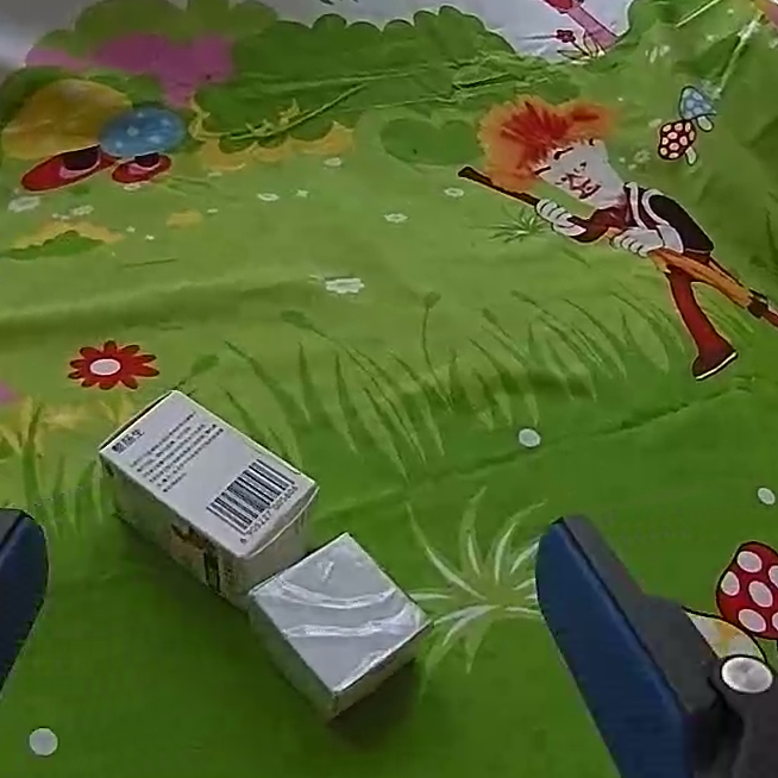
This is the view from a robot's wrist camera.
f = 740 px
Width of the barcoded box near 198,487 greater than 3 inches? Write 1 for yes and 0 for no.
0
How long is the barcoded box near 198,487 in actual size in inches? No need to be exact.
3
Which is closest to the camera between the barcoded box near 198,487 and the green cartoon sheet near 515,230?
barcoded box
